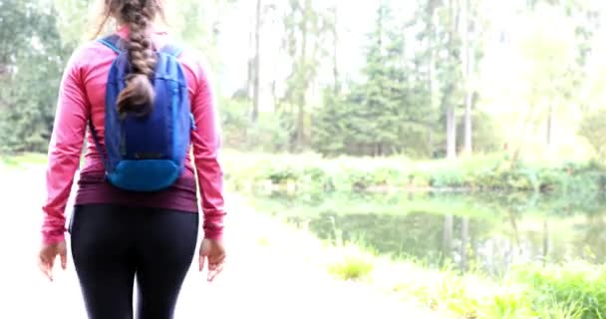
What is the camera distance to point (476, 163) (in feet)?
84.8

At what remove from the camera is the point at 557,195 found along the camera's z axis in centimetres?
2317

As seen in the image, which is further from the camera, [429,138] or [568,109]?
[429,138]

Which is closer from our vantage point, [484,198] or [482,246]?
[482,246]

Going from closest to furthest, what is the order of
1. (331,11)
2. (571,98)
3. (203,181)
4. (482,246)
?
(203,181), (482,246), (571,98), (331,11)

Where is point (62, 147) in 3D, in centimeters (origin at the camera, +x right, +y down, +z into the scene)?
(-63, -3, 176)

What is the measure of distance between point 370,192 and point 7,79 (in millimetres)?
14365

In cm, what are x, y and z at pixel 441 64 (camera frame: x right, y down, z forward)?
(662, -457, 3234)

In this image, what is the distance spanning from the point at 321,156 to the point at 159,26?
26727 mm

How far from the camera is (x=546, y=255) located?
9547 millimetres

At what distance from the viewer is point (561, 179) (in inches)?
990

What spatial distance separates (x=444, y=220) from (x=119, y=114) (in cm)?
1357

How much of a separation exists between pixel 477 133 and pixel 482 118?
840 millimetres

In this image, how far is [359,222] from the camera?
13.9 metres

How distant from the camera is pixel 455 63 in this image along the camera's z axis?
3162cm

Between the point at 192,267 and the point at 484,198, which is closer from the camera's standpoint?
the point at 192,267

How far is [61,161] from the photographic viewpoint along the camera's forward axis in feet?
5.76

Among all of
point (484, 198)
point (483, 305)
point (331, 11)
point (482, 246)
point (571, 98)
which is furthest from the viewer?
point (331, 11)

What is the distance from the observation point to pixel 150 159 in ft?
5.60

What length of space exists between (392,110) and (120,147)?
32.4m

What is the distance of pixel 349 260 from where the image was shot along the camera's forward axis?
18.9ft

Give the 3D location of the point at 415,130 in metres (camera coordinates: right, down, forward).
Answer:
(5.54, -1.45, 33.34)

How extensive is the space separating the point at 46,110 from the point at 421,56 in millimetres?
17827
